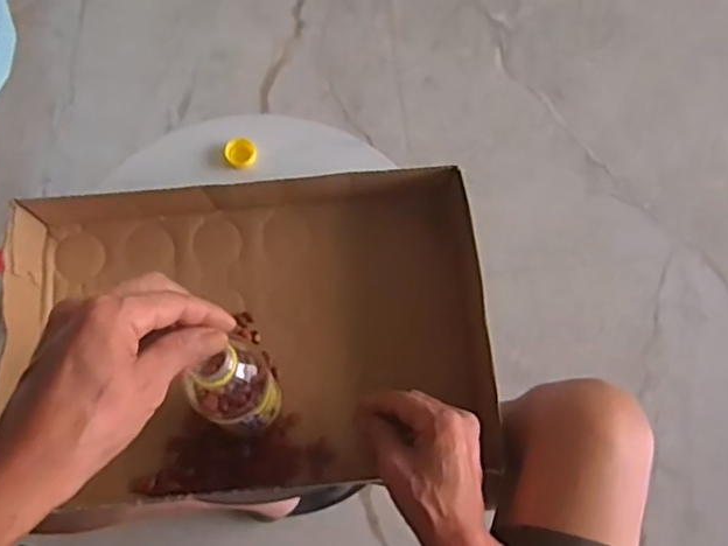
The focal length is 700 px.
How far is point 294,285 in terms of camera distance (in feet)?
2.229

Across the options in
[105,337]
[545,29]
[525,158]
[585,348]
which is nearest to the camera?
[105,337]

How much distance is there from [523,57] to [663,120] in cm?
28.5

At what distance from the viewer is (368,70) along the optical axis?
129.9 centimetres

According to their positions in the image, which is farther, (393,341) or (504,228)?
(504,228)

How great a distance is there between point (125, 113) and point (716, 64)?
3.646 feet

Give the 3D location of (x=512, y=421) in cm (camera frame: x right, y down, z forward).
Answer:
(12.9, 12.9, 60.2)

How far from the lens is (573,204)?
118.6 cm

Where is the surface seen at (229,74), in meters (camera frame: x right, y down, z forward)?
(-0.250, -0.369, 1.298)

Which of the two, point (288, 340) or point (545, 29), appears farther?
point (545, 29)

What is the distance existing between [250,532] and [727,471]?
0.722m

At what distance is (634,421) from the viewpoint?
554 mm

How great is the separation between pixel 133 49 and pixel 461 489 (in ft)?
3.697

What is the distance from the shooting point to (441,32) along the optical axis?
1.315m

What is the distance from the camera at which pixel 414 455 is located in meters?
0.510

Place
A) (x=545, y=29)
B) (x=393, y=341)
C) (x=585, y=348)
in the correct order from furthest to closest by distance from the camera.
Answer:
(x=545, y=29), (x=585, y=348), (x=393, y=341)

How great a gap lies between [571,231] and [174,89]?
753 millimetres

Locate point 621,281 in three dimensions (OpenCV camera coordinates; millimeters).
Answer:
(424, 14, 1139)

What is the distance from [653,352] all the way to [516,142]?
42.9cm

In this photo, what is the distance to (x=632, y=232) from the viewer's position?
1.169m

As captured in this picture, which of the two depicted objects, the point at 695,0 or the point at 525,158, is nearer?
the point at 525,158

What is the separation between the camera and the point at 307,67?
1304 millimetres

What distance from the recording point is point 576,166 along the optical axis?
1213mm
